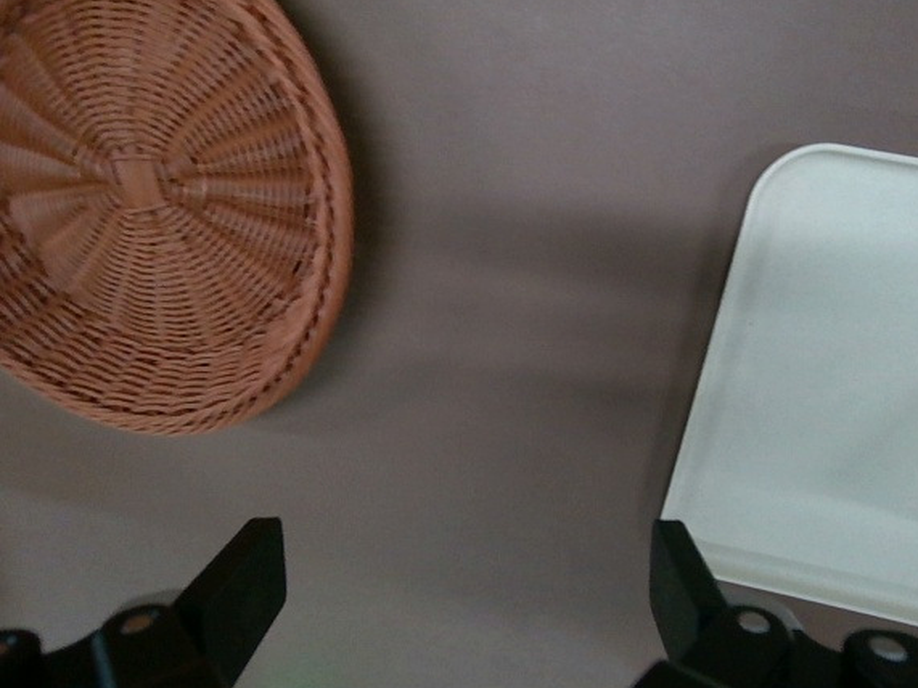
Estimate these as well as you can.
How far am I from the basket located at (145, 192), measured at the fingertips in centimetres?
32.0
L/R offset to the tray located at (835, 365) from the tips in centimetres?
right by 19.0
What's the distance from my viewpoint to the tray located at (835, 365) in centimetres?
34.7
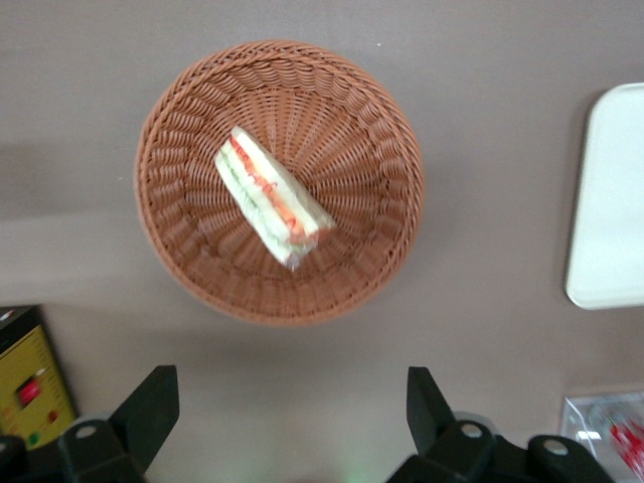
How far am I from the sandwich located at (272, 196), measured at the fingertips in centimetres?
21.7
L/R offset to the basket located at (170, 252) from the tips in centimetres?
left by 15.3
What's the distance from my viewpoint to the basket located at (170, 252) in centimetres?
42.1
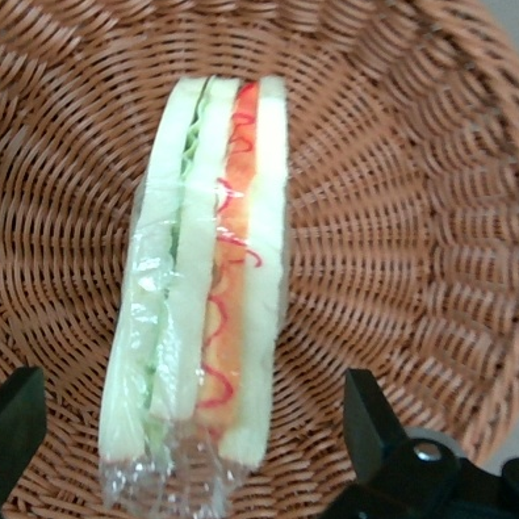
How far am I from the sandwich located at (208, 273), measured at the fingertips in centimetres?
3.4
